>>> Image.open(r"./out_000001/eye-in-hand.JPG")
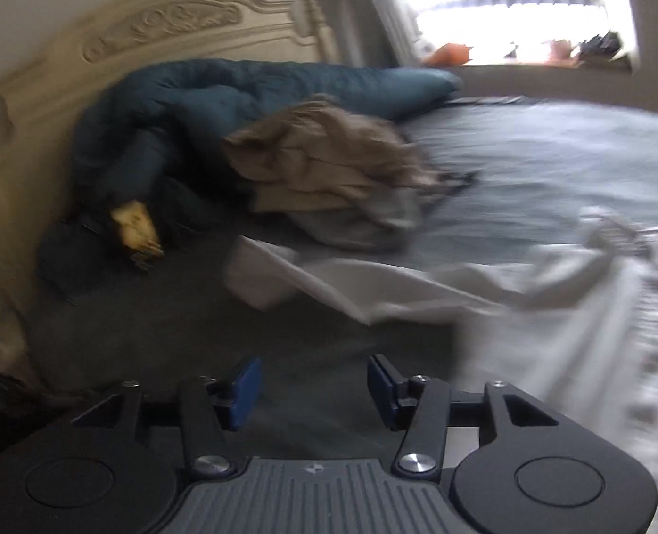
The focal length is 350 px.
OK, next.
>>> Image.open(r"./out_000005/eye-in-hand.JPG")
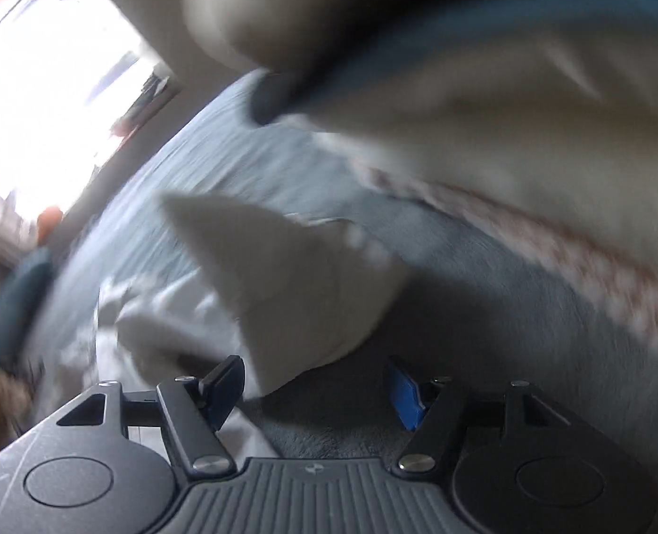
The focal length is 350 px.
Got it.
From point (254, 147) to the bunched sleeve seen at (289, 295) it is 15.3 inches.
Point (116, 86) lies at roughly 80.6 inches from the camera.
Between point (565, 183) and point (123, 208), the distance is 41.7 inches.
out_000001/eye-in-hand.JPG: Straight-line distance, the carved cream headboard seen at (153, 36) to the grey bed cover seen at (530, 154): 50.7 inches.
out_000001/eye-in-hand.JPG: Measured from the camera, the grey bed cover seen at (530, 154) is 26.8 inches away.
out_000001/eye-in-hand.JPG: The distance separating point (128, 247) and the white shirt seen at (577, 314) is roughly 31.1 inches.
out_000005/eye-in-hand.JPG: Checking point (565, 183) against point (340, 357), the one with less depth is point (565, 183).
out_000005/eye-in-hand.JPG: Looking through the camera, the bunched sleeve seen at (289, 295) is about 7.5 inches away.
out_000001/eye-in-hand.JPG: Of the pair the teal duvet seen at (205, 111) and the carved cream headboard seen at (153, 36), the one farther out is the carved cream headboard.
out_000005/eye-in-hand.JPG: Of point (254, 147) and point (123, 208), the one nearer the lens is point (254, 147).
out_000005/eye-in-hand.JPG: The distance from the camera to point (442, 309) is 6.8 inches.
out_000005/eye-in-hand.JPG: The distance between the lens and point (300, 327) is 7.3 inches.
